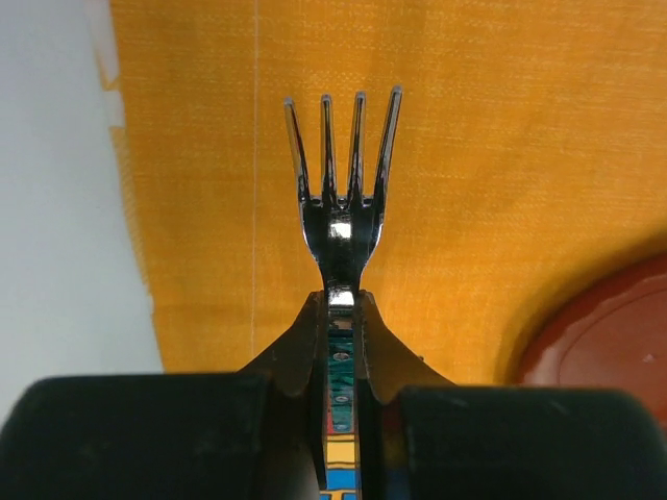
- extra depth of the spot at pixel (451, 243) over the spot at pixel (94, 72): 4.2 cm.
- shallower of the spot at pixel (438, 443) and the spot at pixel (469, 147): The spot at pixel (438, 443).
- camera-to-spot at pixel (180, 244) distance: 17.6 cm.
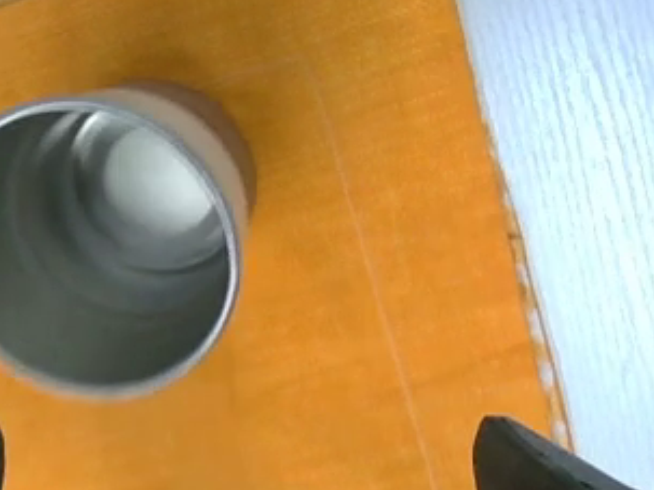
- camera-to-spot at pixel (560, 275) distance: 29.0 cm.
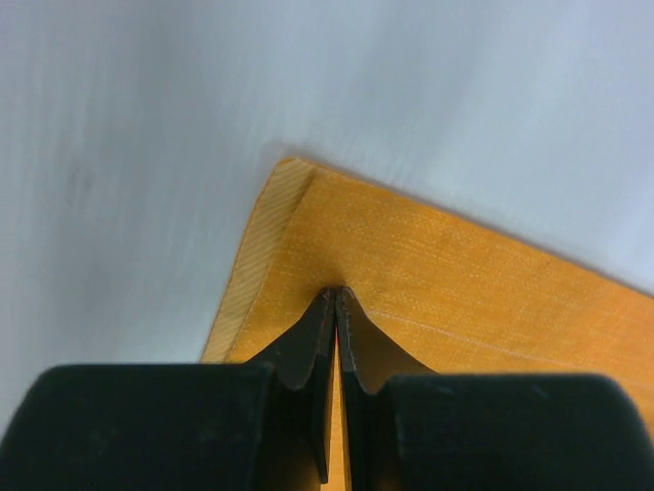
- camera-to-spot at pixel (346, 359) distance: 8.2 cm.
